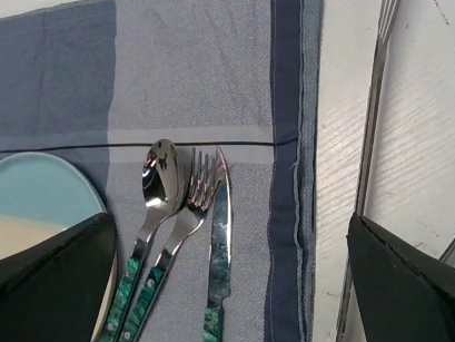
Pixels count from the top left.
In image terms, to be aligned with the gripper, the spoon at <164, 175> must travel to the right.
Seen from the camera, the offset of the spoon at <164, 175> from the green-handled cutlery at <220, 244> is 44 mm to the left, 51 mm up and 9 mm forward.
